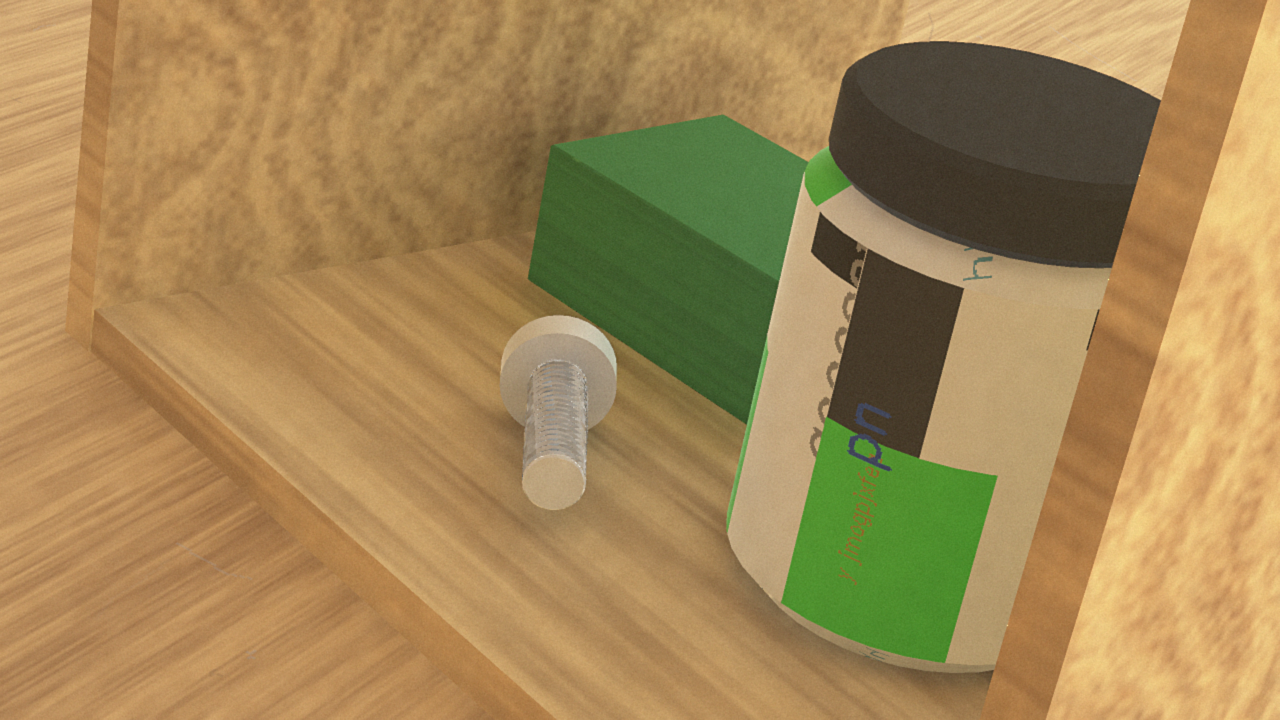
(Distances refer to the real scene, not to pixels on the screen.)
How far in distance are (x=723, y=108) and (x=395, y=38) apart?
0.105 m

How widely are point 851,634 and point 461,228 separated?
168mm

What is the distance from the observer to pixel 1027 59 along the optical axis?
0.442 m

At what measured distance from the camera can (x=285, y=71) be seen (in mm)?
504

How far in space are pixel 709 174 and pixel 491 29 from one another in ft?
0.186

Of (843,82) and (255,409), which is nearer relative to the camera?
(843,82)

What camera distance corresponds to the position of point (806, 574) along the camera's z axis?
1.412 ft

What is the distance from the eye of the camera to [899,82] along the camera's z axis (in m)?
0.419

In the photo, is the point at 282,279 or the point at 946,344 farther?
the point at 282,279

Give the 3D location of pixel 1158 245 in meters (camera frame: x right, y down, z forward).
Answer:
(0.062, -0.014, 0.294)

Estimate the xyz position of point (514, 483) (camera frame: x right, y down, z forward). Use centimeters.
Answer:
(-2.4, 2.3, 46.8)

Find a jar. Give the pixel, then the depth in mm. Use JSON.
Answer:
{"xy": [932, 343], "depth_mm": 403}

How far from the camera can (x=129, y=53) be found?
0.477m

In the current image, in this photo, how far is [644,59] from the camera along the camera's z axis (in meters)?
0.570

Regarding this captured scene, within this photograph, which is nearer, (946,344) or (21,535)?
(946,344)

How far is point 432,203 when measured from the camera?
547mm

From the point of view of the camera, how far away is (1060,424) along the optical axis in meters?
0.409

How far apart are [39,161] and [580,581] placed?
20.9 cm
